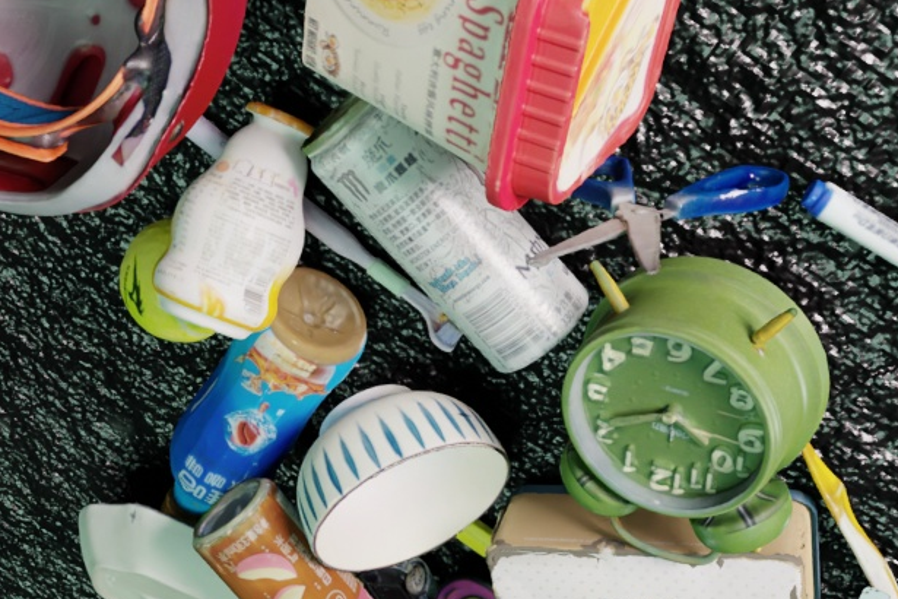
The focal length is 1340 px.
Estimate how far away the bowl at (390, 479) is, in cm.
73.0
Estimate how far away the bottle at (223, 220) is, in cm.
64.5
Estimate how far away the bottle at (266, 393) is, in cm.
76.8
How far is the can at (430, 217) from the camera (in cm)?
62.9
